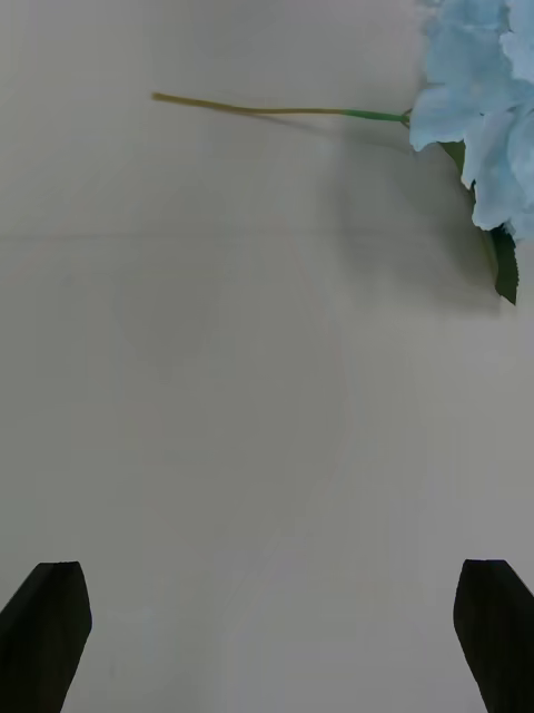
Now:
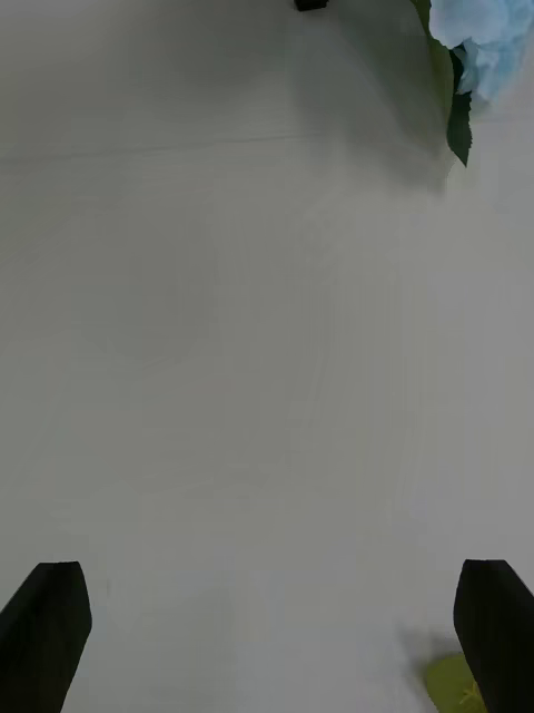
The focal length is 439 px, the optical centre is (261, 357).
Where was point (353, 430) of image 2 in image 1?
[367, 527]
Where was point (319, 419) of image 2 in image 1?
[335, 513]
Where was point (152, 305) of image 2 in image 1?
[178, 388]
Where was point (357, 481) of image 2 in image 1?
[369, 580]
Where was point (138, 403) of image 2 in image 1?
[157, 485]
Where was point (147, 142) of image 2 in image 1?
[184, 229]
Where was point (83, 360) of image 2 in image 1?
[106, 438]
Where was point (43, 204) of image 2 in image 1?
[80, 281]
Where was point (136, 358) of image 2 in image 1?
[158, 439]
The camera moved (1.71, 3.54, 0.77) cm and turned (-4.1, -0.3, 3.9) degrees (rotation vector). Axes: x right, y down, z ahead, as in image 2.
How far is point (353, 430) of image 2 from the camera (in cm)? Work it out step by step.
In image 1: (367, 527)
Lens distortion: small
With the camera's turn undone = (367, 527) rotated by (4.1, 0.3, -3.9) degrees = (377, 485)
Disparity in y = 485 − 430 = 55 px
Pixels from centre = 485 − 357 = 128 px
Depth = (focal length × move down − pixels from centre × move ahead) ÷ disparity = (439 × 3.54 − 128 × 0.77) ÷ 55 = (1554.06 − 98.56) ÷ 55 = 1455.5 ÷ 55 = 26.5 cm
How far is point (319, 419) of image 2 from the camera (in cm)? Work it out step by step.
In image 1: (335, 513)
Lens distortion: small
With the camera's turn undone = (335, 513) rotated by (4.1, 0.3, -3.9) degrees = (345, 473)
Disparity in y = 473 − 419 = 54 px
Pixels from centre = 473 − 357 = 116 px
Depth = (focal length × move down − pixels from centre × move ahead) ÷ disparity = (439 × 3.54 − 116 × 0.77) ÷ 54 = (1554.06 − 89.32) ÷ 54 = 1464.74 ÷ 54 = 27.1 cm
